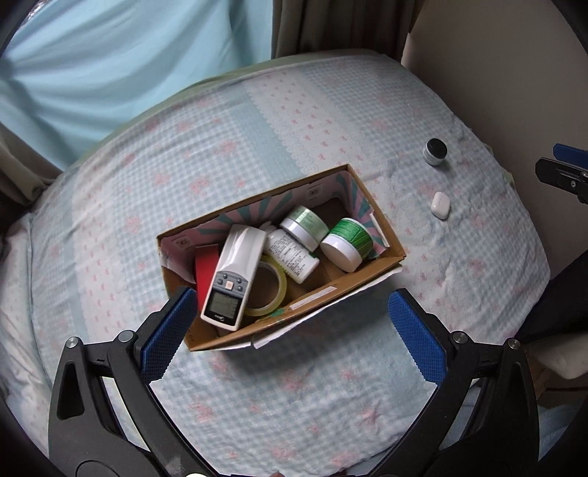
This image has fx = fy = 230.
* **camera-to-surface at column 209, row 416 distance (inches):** 10.8
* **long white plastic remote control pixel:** column 235, row 271
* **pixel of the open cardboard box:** column 361, row 281
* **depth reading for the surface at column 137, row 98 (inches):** 25.8
